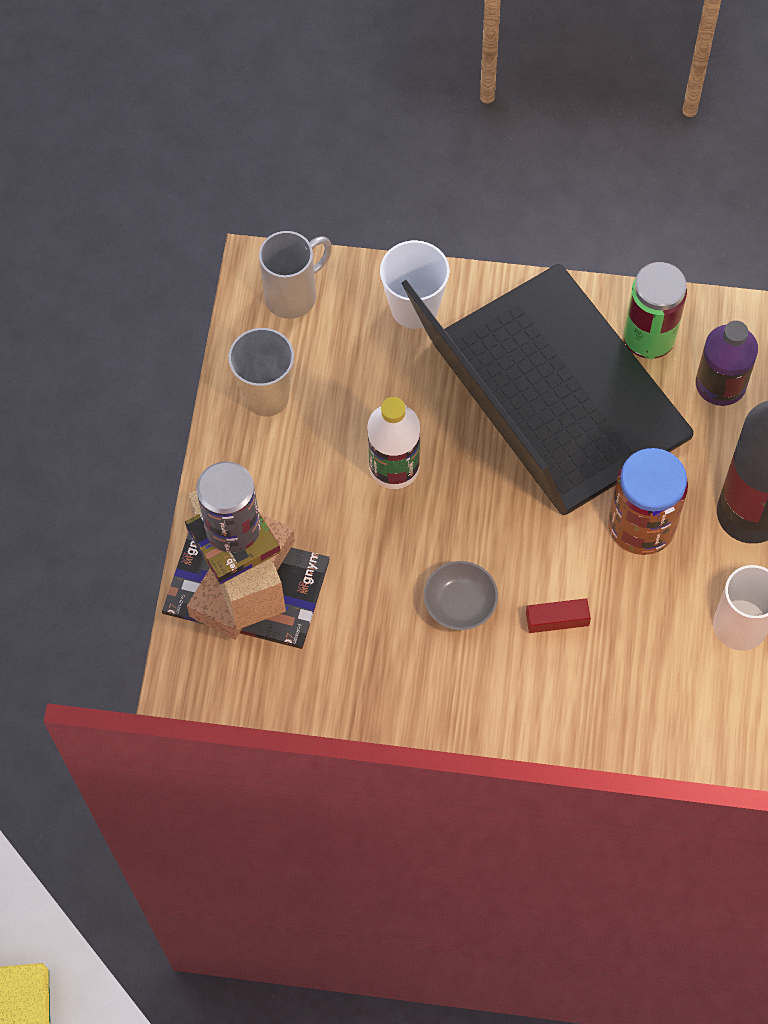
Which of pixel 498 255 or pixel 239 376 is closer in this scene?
pixel 239 376

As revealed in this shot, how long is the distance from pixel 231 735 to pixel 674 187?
6.613 ft

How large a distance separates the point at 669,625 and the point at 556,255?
1.287 meters

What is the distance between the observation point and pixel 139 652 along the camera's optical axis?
11.193 ft

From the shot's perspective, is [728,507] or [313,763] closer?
[313,763]

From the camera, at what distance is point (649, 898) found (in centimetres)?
239.9

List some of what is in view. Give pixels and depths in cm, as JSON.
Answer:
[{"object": "bottle", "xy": [394, 444], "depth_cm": 255.1}, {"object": "mug", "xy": [290, 272], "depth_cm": 278.8}]

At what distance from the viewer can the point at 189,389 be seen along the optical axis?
3612mm

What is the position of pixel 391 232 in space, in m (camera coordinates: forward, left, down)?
(3.738, -0.014, -0.510)

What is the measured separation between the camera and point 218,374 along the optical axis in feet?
8.972

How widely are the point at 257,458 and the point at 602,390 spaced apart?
46.3cm

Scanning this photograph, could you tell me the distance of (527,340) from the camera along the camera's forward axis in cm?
273.5

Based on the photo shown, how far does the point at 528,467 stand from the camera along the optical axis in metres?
2.631

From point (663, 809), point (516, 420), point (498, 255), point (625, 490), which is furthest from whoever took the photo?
point (498, 255)

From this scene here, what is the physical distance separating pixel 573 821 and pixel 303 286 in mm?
889

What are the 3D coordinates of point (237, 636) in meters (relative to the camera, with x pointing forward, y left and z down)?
(2.571, 0.184, 0.156)

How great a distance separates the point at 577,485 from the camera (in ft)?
8.688

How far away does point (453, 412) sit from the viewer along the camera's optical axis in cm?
270.7
